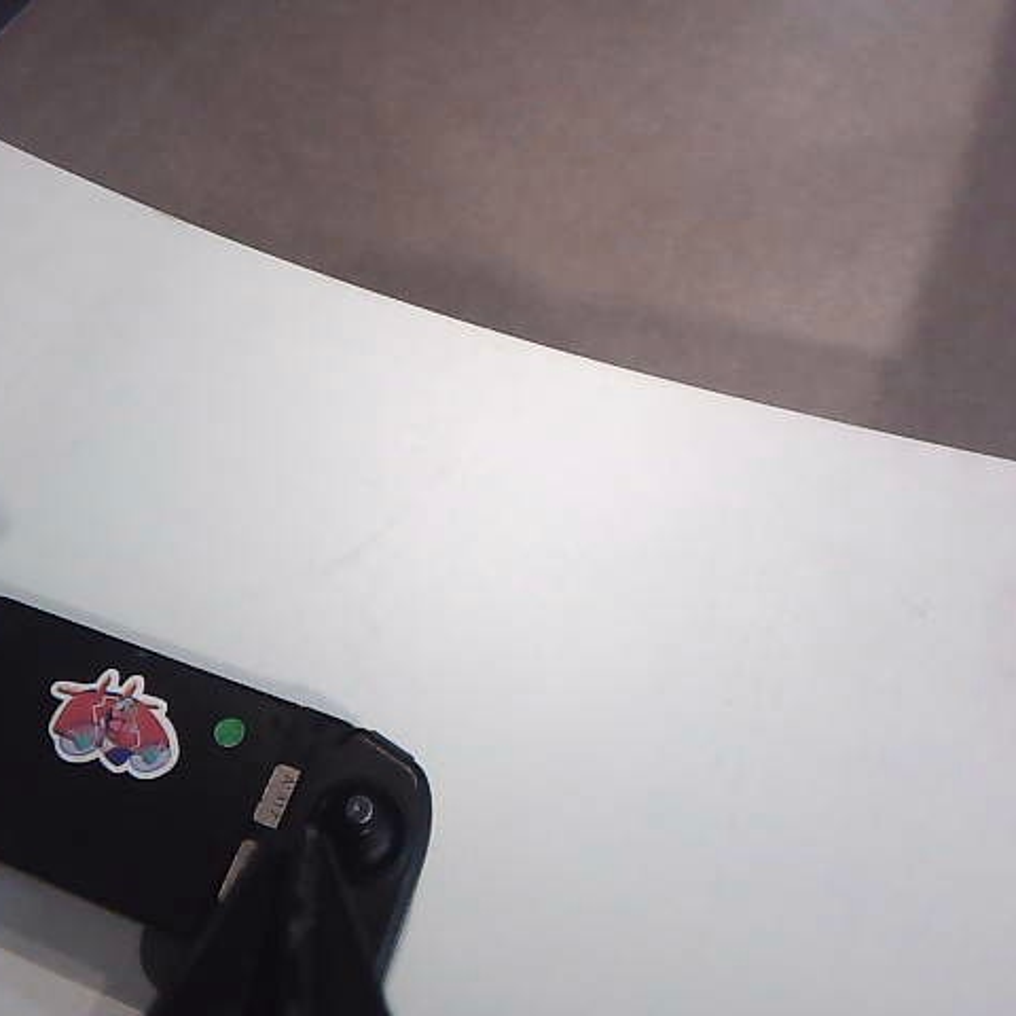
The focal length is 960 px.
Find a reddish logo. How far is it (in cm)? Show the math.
Pixel: (106, 720)
Endpoints: (49, 723), (172, 723)
Apparent size = 172 - 49 = 123 px
Actual size ≈ 4.1 cm
Distance = focal length · actual size / apparent size = 960 · 4.1 / 123 = 32.0 cm
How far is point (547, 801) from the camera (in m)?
0.335
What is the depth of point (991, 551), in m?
0.367
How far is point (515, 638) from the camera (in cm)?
36.2
